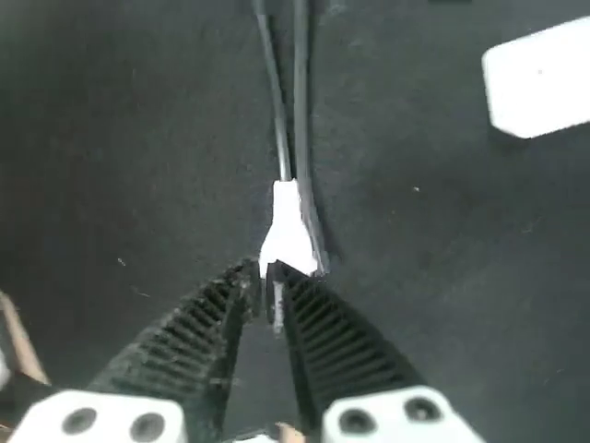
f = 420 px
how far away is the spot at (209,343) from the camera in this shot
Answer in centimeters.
9.4 centimeters
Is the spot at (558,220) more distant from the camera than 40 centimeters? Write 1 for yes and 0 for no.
0
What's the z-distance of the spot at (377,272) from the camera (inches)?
7.6 inches
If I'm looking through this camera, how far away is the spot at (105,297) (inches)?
8.0 inches
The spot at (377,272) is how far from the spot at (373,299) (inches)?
0.6 inches
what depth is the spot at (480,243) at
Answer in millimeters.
186 millimeters
